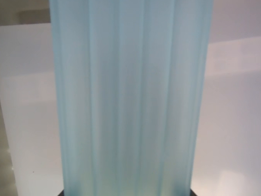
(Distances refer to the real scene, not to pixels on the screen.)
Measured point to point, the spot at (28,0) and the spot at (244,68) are 6.5 inches apart.
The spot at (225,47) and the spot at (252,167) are 3.7 inches apart.
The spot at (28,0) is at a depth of 3.9 inches.
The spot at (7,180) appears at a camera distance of 4.4 inches.
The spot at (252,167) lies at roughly 4.1 inches from the camera.
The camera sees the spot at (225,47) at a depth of 3.9 inches.
